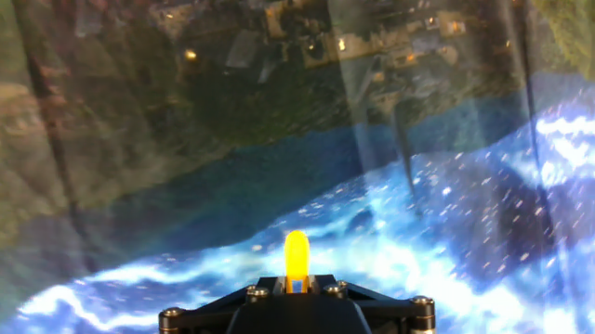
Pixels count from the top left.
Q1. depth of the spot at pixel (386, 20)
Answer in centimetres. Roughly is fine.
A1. 30 cm.

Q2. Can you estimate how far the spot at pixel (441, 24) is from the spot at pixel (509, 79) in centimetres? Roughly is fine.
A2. 7 cm.

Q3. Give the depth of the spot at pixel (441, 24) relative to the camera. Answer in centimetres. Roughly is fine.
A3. 31 cm.

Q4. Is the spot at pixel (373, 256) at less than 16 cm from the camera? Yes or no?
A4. No.

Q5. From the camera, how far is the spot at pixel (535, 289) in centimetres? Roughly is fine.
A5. 33 cm.

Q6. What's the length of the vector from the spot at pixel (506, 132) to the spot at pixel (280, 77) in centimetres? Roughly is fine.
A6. 17 cm.

